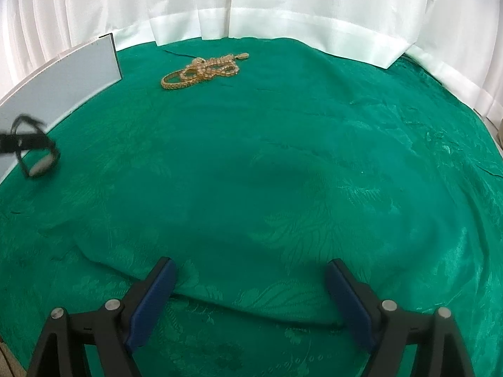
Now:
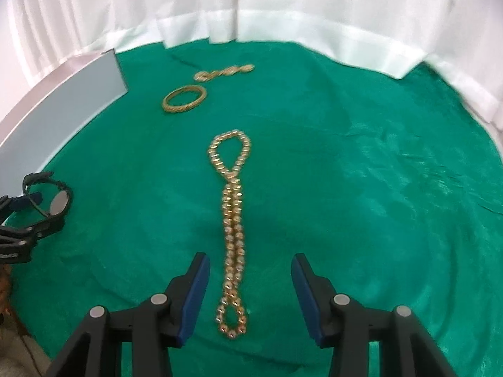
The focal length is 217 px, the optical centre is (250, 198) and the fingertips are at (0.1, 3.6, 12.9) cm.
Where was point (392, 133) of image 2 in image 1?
[391, 104]
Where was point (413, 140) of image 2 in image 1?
[410, 111]
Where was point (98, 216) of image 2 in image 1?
[90, 181]
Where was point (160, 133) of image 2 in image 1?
[160, 105]
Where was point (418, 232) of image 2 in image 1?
[435, 181]
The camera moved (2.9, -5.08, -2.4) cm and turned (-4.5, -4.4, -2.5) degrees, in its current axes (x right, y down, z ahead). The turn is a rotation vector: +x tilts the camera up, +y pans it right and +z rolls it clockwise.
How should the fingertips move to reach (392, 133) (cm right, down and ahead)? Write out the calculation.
Match in image 1: (391, 104)
Lens distortion: too large to triangulate
Estimated depth: about 22.7 cm
Right of the camera: about 18.3 cm
Down from the camera: about -8.4 cm
Offset = (right, down, depth) - fingertips = (18.3, -8.4, 22.7) - (0.1, 3.6, 12.9) = (18.2, -12.0, 9.8) cm
Between the fingers? no
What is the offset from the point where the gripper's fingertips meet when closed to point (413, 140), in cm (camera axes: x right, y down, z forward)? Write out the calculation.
Match in image 1: (410, 111)
Lens distortion: too large to triangulate
Estimated depth: about 22.2 cm
Right of the camera: about 21.7 cm
Down from the camera: about -7.6 cm
Offset = (right, down, depth) - fingertips = (21.7, -7.6, 22.2) - (0.1, 3.6, 12.9) = (21.6, -11.2, 9.3) cm
Between the fingers? no
